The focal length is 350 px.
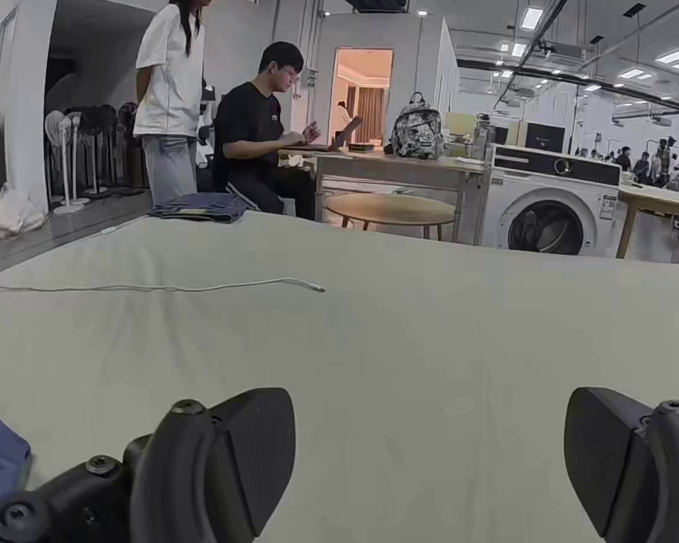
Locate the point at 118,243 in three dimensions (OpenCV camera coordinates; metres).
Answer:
(-0.548, -0.052, 0.768)

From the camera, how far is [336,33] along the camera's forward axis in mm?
5655

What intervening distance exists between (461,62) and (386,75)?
96.15 inches

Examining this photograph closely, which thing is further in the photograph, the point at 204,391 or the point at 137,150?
the point at 137,150

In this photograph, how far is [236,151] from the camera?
5.216ft

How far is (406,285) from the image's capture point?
0.676 m

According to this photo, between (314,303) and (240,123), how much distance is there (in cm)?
132.9

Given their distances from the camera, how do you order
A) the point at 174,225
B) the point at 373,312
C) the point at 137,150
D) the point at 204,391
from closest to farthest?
the point at 204,391, the point at 373,312, the point at 174,225, the point at 137,150

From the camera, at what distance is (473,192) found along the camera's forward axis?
157.5 cm

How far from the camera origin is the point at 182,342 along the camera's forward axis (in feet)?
1.545

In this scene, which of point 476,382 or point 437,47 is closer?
point 476,382

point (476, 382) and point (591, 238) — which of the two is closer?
point (476, 382)

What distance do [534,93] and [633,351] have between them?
26.803ft

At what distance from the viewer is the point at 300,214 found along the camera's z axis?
7.073 ft

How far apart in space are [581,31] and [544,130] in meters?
2.972

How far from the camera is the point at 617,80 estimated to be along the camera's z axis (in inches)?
214.44

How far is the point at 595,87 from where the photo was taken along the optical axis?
5.546 m

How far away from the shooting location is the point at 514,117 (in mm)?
6713

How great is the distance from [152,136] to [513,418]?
1651mm

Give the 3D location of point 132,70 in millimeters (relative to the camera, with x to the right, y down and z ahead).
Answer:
(-3323, -2807, 4219)

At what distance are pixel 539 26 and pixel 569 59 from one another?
1.207m

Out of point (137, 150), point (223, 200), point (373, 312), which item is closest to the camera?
point (373, 312)

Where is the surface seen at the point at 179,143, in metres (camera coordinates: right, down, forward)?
(-0.748, -0.541, 1.436)
